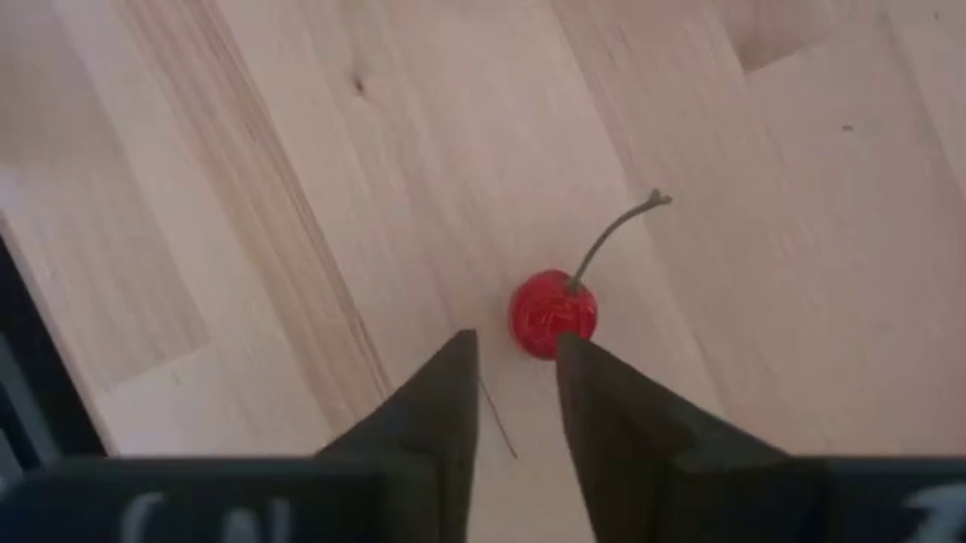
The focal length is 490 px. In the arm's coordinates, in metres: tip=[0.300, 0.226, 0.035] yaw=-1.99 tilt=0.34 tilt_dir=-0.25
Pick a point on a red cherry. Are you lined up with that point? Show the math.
Red cherry: at (551, 308)
Going straight down, the gripper lands at: (524, 328)
Gap right in the picture ≈ 0.008 m
Gap up in the picture ≈ 0.006 m
Picture right, in the arm's axes = (cos(yaw), sin(yaw)) = (cos(-1.99), sin(-1.99)) = (-0.407, -0.913)
Picture up, in the arm's axes = (-sin(yaw), cos(yaw)) = (0.913, -0.407)
Move = gap right × picture right + gap up × picture up = 0.008 × (-0.407, -0.913) + 0.006 × (0.913, -0.407) = (0.002, -0.010) m
Target = tip + move = (0.300, 0.226) + (0.002, -0.010) = (0.302, 0.216) m
Length of the move = √(0.002² + (-0.010)²) = 0.010 m
Lined up (within 0.02 m)? 0.010 < 0.02, so yes
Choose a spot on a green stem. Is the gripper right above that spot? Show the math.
Green stem: at (658, 198)
Going straight down, the gripper lands at: (524, 328)
Gap right in the picture ≈ 0.043 m
Gap up in the picture ≈ 0.040 m
Picture right, in the arm's axes = (cos(yaw), sin(yaw)) = (cos(-1.99), sin(-1.99)) = (-0.407, -0.913)
Picture up, in the arm's axes = (-sin(yaw), cos(yaw)) = (0.913, -0.407)
Move = gap right × picture right + gap up × picture up = 0.043 × (-0.407, -0.913) + 0.040 × (0.913, -0.407) = (0.019, -0.056) m
Target = tip + move = (0.300, 0.226) + (0.019, -0.056) = (0.319, 0.170) m
Length of the move = √(0.019² + (-0.056)²) = 0.059 m
Lined up (within 0.02 m)? 0.059 ≥ 0.02, so no
